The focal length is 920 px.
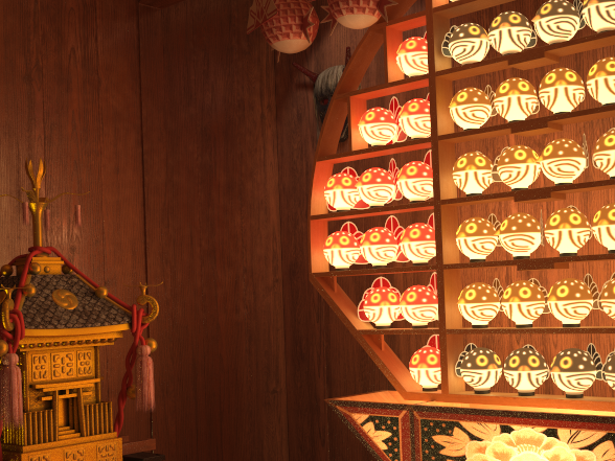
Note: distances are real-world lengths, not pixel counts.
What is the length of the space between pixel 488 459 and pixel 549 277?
3.15 ft

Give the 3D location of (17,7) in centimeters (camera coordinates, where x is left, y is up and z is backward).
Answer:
(111, 85, -362)

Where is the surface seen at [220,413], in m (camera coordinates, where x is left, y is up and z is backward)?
(0.40, -0.83, -4.19)

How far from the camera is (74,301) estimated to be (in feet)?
10.3

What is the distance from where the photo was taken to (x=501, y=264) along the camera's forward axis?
2.97 metres

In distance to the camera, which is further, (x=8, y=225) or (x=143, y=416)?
(x=143, y=416)

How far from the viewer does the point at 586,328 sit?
2.76 m

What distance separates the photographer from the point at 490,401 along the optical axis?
9.79 ft

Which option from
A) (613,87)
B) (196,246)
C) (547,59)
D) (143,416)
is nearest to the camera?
(613,87)

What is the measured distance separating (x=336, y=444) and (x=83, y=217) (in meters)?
1.56

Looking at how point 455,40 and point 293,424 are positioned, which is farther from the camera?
point 293,424

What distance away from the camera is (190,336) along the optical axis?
410 centimetres

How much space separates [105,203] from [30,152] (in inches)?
14.8

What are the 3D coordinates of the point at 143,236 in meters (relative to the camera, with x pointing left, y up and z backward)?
(0.70, -0.03, -3.96)

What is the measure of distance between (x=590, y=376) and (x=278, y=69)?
2417 millimetres

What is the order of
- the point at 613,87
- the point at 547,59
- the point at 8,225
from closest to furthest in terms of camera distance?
the point at 613,87 < the point at 547,59 < the point at 8,225

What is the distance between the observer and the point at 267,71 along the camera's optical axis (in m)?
4.58

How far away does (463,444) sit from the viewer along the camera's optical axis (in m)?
2.90

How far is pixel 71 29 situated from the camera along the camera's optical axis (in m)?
3.79

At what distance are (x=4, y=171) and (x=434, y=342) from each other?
1.73m

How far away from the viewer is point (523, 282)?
2946 millimetres

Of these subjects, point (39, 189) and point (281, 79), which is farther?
point (281, 79)

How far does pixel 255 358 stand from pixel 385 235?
1.30 metres
